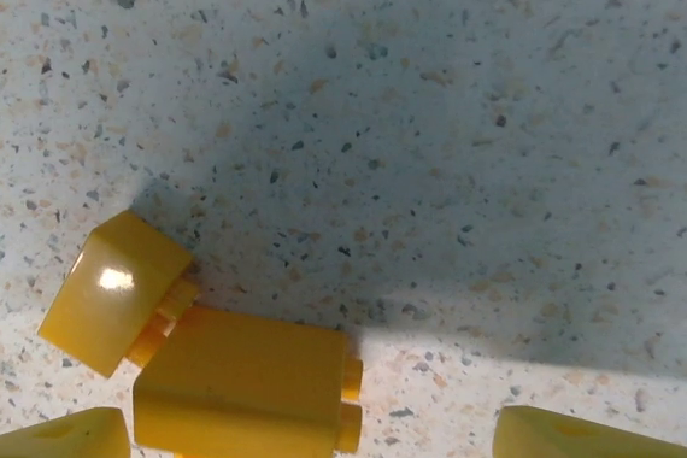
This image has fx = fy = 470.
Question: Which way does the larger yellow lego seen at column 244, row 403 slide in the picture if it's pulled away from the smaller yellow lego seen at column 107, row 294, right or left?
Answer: right

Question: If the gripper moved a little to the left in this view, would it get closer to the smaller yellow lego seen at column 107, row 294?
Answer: yes

